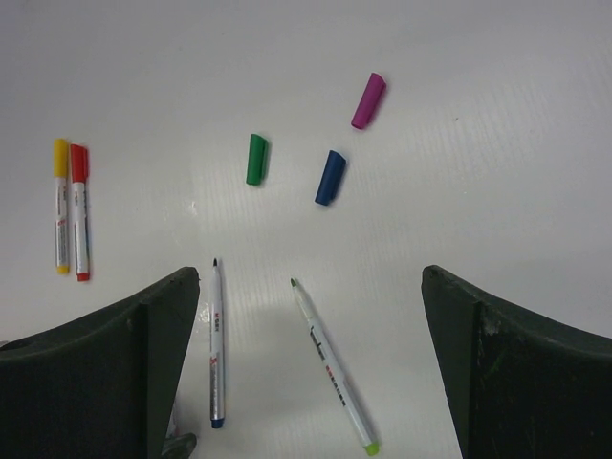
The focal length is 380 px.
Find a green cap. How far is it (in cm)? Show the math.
Location: (255, 169)
Endpoints: (254, 185), (259, 135)
Span in pixels = √((259 - 254)² + (185 - 135)²) = 50 px
Actual span ≈ 4.1 cm
Distance from the camera = focal length × actual span / span in pixels = 380 × 4.1 / 50 = 31.2 cm
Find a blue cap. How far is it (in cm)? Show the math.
Location: (337, 163)
Endpoints: (323, 205), (339, 154)
Span in pixels = √((339 - 323)² + (205 - 154)²) = 53 px
Actual span ≈ 4.1 cm
Distance from the camera = focal length × actual span / span in pixels = 380 × 4.1 / 53 = 29.4 cm
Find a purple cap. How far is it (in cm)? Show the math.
Location: (375, 90)
Endpoints: (358, 128), (380, 76)
Span in pixels = √((380 - 358)² + (128 - 76)²) = 56 px
Actual span ≈ 4.2 cm
Distance from the camera = focal length × actual span / span in pixels = 380 × 4.2 / 56 = 28.5 cm
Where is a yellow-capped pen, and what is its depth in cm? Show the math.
Location: (60, 147)
Endpoints: (61, 139), (62, 273)
Span in pixels = √((62 - 61)² + (273 - 139)²) = 134 px
Actual span ≈ 14.2 cm
Distance from the camera = focal length × actual span / span in pixels = 380 × 14.2 / 134 = 40.3 cm
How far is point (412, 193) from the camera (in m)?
0.272
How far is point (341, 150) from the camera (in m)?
0.294
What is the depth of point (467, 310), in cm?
10.6
